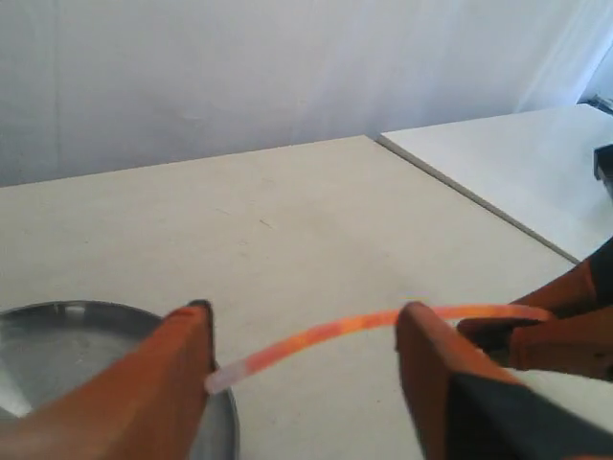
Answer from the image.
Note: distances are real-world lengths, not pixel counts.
Measure how far pixel x=482, y=272 and pixel x=543, y=415 are from each other. About 67.9 centimetres
Pick the farther one: pixel x=365, y=290 or pixel x=543, y=415. Pixel x=365, y=290
Please estimate how far pixel x=408, y=297 lies from pixel x=436, y=72. About 82.7 centimetres
I'd like to know which is nearer the camera: pixel x=436, y=72 or pixel x=300, y=56. Pixel x=300, y=56
Less than 50 centimetres between the lens and pixel x=482, y=272? Write 1 for yes and 0 for no. 0
